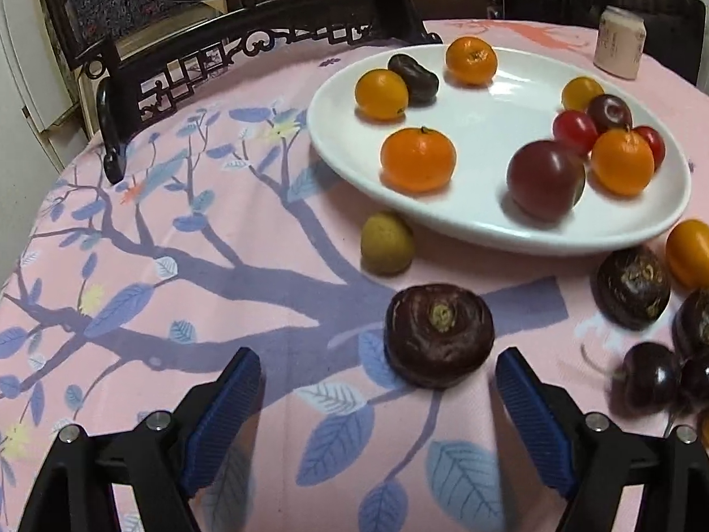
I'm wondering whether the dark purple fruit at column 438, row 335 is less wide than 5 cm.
yes
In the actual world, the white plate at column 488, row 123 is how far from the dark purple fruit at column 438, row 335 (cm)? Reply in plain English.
Looks like 17.9 cm.
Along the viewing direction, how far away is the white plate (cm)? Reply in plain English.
23.1 cm.
